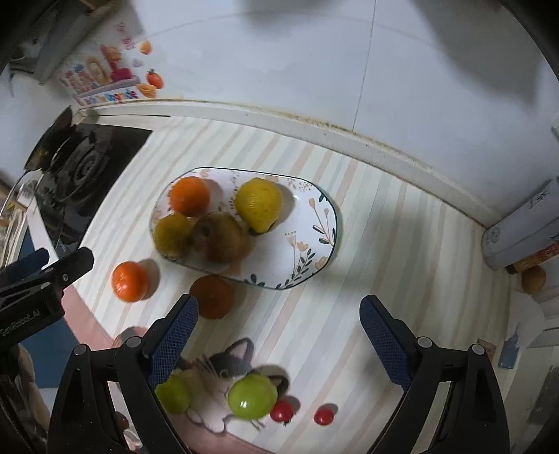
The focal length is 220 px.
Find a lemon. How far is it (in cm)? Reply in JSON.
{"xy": [259, 199], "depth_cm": 24.9}
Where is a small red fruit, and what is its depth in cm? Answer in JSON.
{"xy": [282, 412], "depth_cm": 19.7}
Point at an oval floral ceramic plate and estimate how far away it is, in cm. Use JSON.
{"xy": [297, 246], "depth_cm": 28.3}
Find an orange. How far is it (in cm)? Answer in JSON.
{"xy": [189, 194], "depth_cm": 27.4}
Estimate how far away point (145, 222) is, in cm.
32.8
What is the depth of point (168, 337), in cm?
7.7
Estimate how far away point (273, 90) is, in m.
0.29
